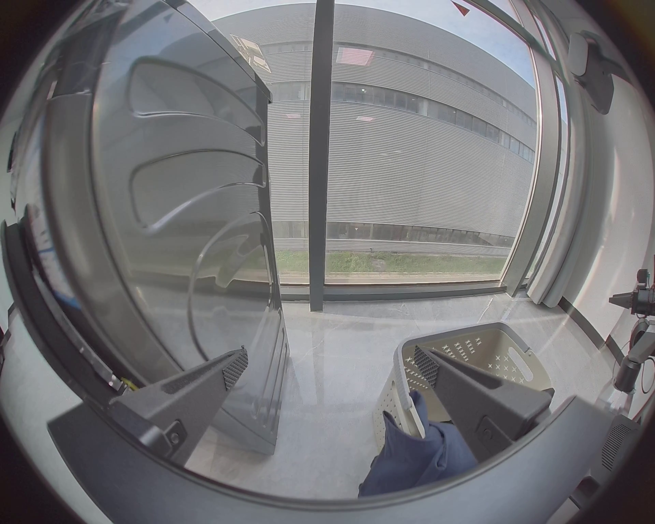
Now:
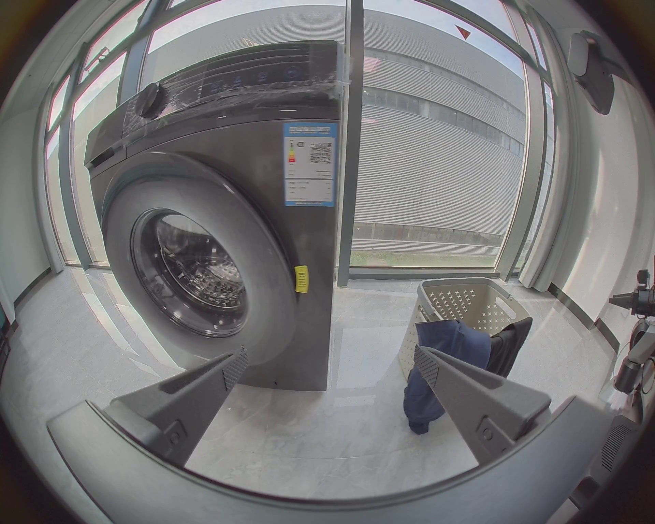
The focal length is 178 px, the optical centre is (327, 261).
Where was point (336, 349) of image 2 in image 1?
[295, 400]
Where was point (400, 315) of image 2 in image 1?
[383, 351]
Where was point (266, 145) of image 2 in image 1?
out of view
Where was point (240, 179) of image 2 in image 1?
out of view
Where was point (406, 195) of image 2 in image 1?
[396, 197]
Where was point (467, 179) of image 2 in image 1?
[472, 177]
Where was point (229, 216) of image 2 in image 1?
out of view
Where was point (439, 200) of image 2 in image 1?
[438, 203]
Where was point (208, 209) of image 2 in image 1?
out of view
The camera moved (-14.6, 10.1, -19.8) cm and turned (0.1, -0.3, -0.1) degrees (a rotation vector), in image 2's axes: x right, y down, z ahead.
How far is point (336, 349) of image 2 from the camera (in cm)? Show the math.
Same point in image 1: (295, 400)
Lens distortion: too large to triangulate
Depth ≈ 70.0 cm
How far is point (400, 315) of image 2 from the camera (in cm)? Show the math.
Same point in image 1: (383, 351)
Lens distortion: too large to triangulate
Depth ≈ 88.2 cm
